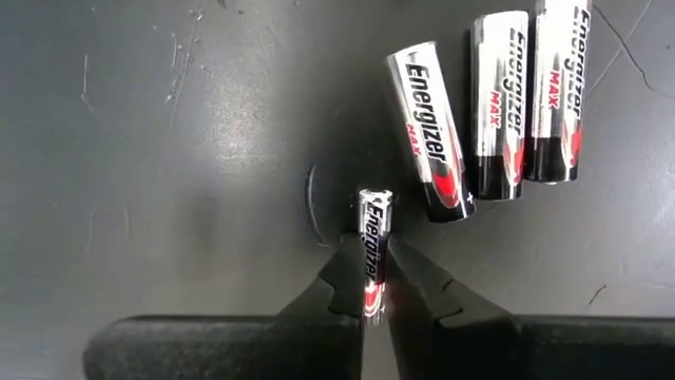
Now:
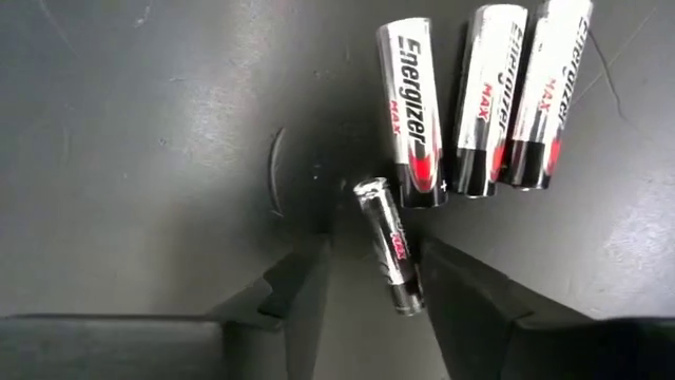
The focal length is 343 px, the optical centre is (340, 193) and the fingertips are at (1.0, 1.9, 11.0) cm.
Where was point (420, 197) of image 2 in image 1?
[448, 213]
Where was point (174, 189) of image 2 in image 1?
[229, 234]
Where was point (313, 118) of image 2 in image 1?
[339, 153]
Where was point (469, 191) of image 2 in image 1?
[495, 196]
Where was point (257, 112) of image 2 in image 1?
[287, 157]
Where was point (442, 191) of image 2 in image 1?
[469, 203]
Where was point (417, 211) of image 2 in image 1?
[448, 225]
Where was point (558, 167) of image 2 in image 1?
[584, 155]
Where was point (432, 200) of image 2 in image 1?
[461, 212]
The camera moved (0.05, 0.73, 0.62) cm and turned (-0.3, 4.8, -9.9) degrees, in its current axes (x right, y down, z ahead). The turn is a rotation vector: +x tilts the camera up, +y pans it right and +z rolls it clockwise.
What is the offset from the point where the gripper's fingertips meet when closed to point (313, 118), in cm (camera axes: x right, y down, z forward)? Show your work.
Same point in image 1: (339, 153)
Lens distortion: small
With the camera's turn undone = (339, 153) rotated by (0.3, -4.8, 9.9) degrees = (317, 149)
Disparity in y = 149 - 118 = 31 px
Pixels from centre = 149 - 193 = -44 px
Depth = (focal length * move down - pixels from centre * move ahead) / disparity = (343 * 0.73 - (-44) * 0.62) / 31 = (250.39 - (-27.28)) / 31 = 277.67 / 31 = 9.0 cm
Right of the camera = (x - centre x) * depth / focal length = (313 - 340) * 9.0 / 343 = -0.7 cm
Down from the camera = (y - centre y) * depth / focal length = (118 - 193) * 9.0 / 343 = -2.0 cm
Offset = (right, down, depth) - fingertips = (-0.7, -2.0, 9.0) - (1.0, 1.9, 11.0) = (-1.7, -3.9, -2.0) cm
Between the fingers? no
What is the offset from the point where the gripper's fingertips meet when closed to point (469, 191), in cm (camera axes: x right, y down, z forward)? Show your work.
Same point in image 1: (495, 196)
Lens distortion: small
With the camera's turn undone = (495, 196) rotated by (0.3, -4.8, 9.9) degrees = (459, 217)
Disparity in y = 217 - 191 = 26 px
Pixels from centre = 217 - 193 = 24 px
Depth = (focal length * move down - pixels from centre * move ahead) / disparity = (343 * 0.73 - 24 * 0.62) / 26 = (250.39 - 14.88) / 26 = 235.51 / 26 = 9.1 cm
Right of the camera = (x - centre x) * depth / focal length = (469 - 340) * 9.1 / 343 = 3.4 cm
Down from the camera = (y - centre y) * depth / focal length = (191 - 193) * 9.1 / 343 = -0.1 cm
Offset = (right, down, depth) - fingertips = (3.4, -0.1, 9.1) - (1.0, 1.9, 11.0) = (2.4, -2.0, -1.9) cm
Between the fingers? no
